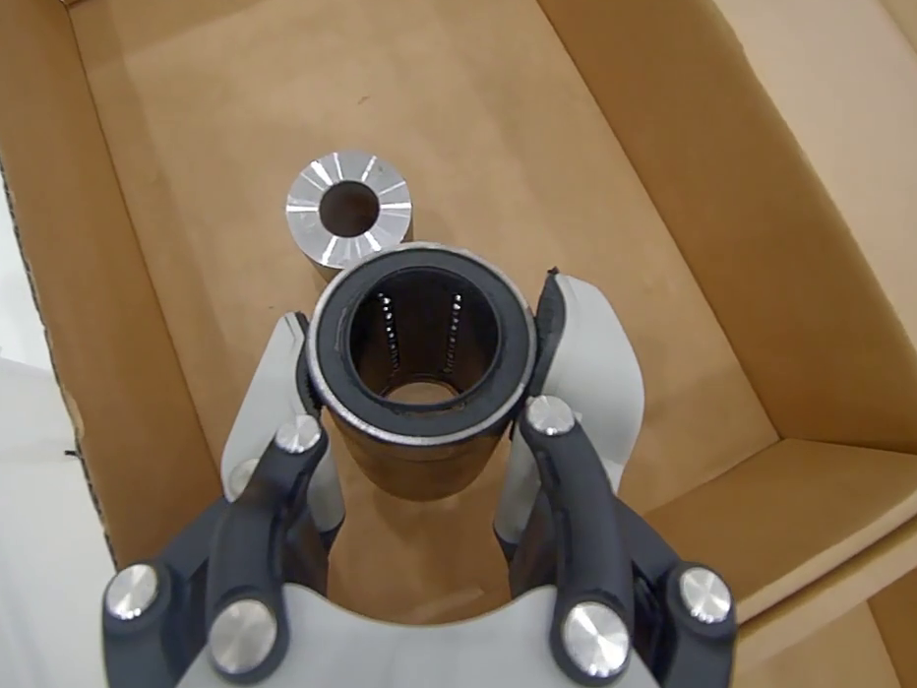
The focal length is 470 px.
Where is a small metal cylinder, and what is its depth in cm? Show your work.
Pixel: (349, 204)
Endpoints: (291, 234), (403, 179)
Apparent size = √((403 - 291)² + (234 - 179)²) = 125 px
Actual size ≈ 3.6 cm
Distance from the camera = focal length · actual size / apparent size = 470 · 3.6 / 125 = 13.5 cm
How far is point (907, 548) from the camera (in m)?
0.108
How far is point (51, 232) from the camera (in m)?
0.135
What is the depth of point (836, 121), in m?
0.139
